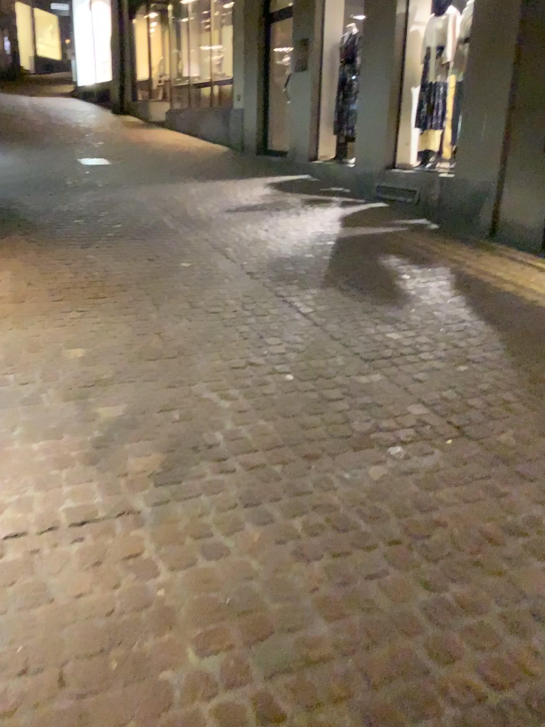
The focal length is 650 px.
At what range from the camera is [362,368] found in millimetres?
3271

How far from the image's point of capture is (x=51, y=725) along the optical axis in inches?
55.3

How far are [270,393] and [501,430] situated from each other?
3.31 feet

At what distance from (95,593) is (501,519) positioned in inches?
52.5

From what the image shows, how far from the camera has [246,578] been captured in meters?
1.86

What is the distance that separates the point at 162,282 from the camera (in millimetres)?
4325

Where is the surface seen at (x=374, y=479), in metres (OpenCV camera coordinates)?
(0.37, 0.42, 2.38)

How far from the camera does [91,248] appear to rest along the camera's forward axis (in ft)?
16.3

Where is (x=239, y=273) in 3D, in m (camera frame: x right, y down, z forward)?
(-0.23, -0.64, 4.61)

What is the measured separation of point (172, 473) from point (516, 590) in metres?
1.18

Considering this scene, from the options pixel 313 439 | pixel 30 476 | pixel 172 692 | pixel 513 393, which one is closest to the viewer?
pixel 172 692

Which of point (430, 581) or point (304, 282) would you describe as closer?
point (430, 581)

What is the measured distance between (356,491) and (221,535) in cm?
54

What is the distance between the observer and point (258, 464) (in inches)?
94.9

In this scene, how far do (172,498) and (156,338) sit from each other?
141 cm

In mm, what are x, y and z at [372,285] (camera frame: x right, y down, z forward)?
(689, -537, 4519)

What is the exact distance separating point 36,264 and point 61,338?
1.42 m

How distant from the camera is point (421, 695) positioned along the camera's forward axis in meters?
1.54

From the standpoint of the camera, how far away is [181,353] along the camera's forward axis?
328 centimetres

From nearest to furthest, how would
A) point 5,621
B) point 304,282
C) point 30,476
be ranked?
point 5,621 → point 30,476 → point 304,282

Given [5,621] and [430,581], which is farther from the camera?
[430,581]

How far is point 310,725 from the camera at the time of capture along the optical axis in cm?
144

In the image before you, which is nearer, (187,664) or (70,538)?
(187,664)
